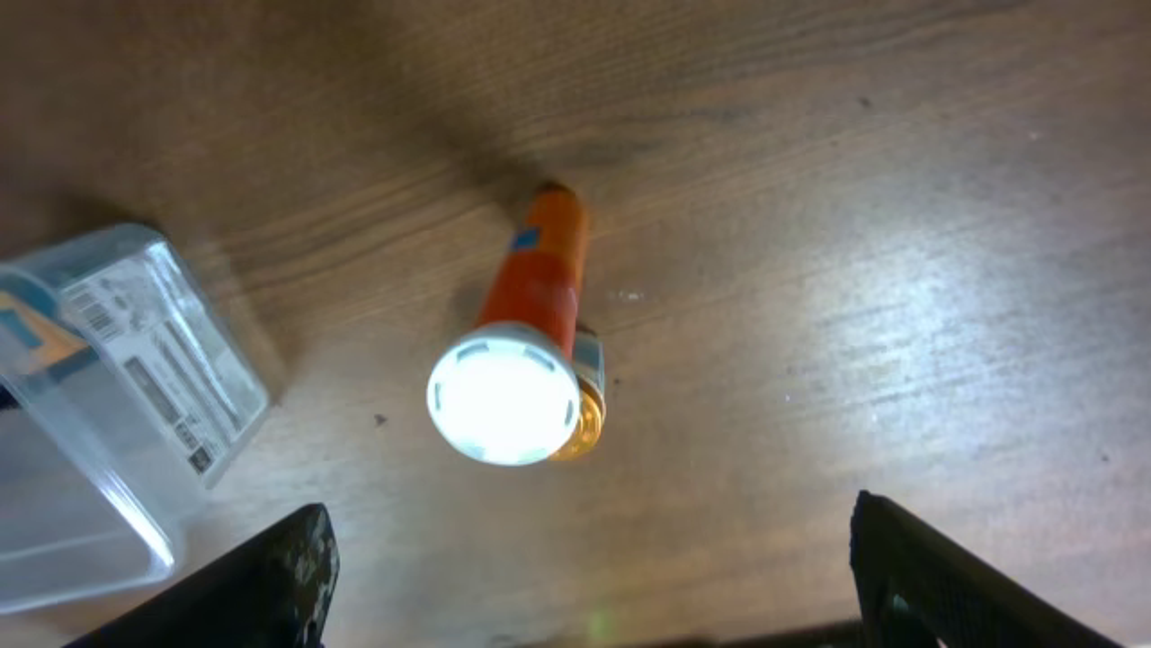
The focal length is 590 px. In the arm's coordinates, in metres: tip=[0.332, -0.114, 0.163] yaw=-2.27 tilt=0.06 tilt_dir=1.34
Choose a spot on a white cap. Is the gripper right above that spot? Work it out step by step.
White cap: pixel (500, 384)
Going straight down, the gripper lands at: (580, 408)
Error right in the picture ≈ -0.017 m
Error up in the picture ≈ 0.005 m
Picture right, in the arm's axes = (cos(yaw), sin(yaw)) = (cos(-2.27), sin(-2.27)) = (-0.644, -0.765)
Picture up, in the arm's axes = (-sin(yaw), cos(yaw)) = (0.765, -0.644)
Move = error right * picture right + error up * picture up = -0.017 * (-0.644, -0.765) + 0.005 * (0.765, -0.644) = (0.015, 0.010) m
New position = tip + move = (0.332, -0.114) + (0.015, 0.010) = (0.347, -0.104) m
Length of the move = sqrt(0.015^2 + 0.010^2) = 0.018 m
Lined up (within 0.02 m)? 0.018 < 0.02, so yes
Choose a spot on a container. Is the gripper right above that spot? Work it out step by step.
Container: pixel (133, 395)
Going straight down, the gripper lands at: (580, 408)
Error right in the picture ≈ -0.172 m
Error up in the picture ≈ -0.049 m (measured parallel to the ground, though from here the point appears above the landing spot)
Picture right, in the arm's axes = (cos(yaw), sin(yaw)) = (cos(-2.27), sin(-2.27)) = (-0.644, -0.765)
Picture up, in the arm's axes = (-sin(yaw), cos(yaw)) = (0.765, -0.644)
Move = error right * picture right + error up * picture up = -0.172 * (-0.644, -0.765) + (-0.049) * (0.765, -0.644) = (0.073, 0.163) m
New position = tip + move = (0.332, -0.114) + (0.073, 0.163) = (0.405, 0.049) m
Length of the move = sqrt(0.073^2 + 0.163^2) = 0.179 m
Lined up (within 0.02 m)? 0.179 >= 0.02, so no
